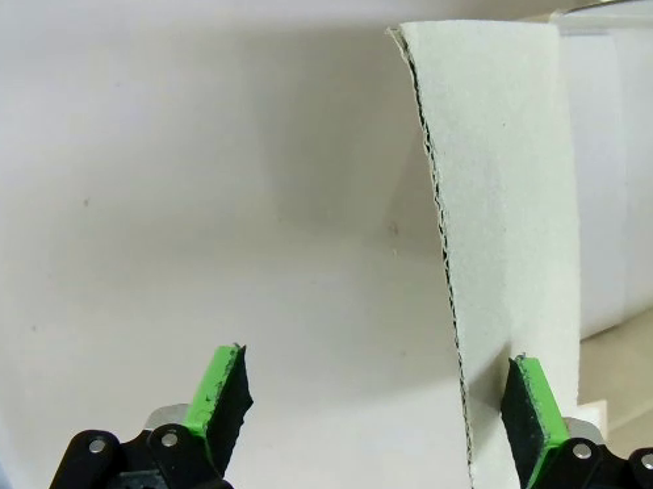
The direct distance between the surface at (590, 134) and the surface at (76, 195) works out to 348 millimeters.
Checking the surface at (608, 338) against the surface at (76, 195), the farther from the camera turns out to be the surface at (608, 338).
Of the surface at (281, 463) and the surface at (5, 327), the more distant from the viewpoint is the surface at (281, 463).
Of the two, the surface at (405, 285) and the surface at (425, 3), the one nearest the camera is the surface at (425, 3).
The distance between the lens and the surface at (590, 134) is 302 millimeters.
